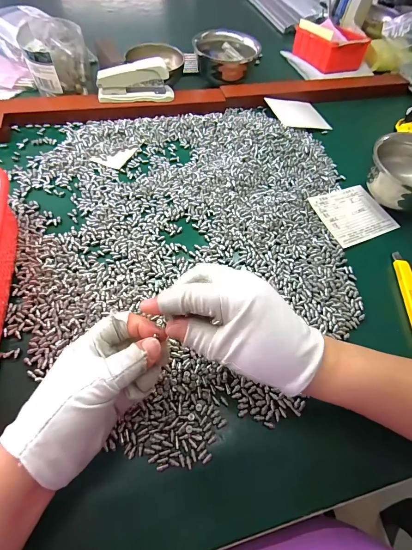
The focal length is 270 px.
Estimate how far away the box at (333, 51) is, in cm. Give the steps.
Edge pixels: (292, 47), (366, 52)
True size ~ 15.7 cm
Size in pixels = sqrt((366 - 292)**2 + (52 - 47)**2) = 74 px
Depth = focal length * true size / size in pixels = 270 * 15.7 / 74 = 57.3 cm
